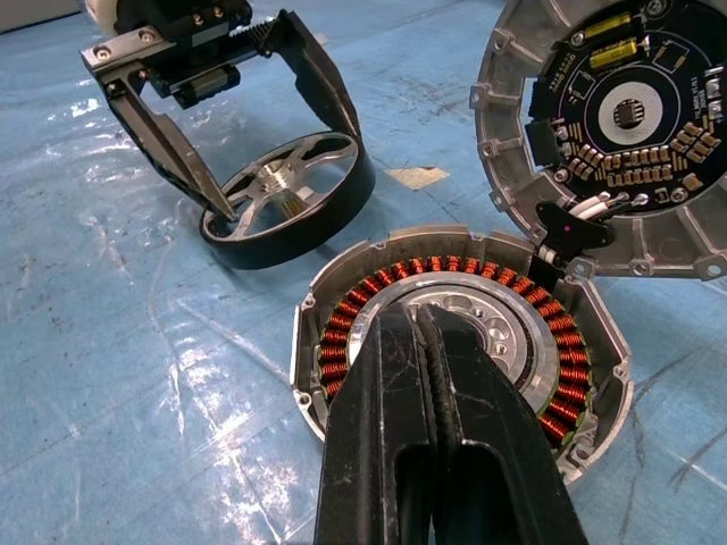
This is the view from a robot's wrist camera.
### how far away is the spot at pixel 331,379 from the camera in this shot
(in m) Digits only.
0.130

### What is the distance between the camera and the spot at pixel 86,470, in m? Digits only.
0.143

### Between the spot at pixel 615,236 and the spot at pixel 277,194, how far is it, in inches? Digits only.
5.2

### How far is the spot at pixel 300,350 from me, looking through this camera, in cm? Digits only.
13.4

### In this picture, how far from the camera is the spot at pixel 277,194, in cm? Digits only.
19.8

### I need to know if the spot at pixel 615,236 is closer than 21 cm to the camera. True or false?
True

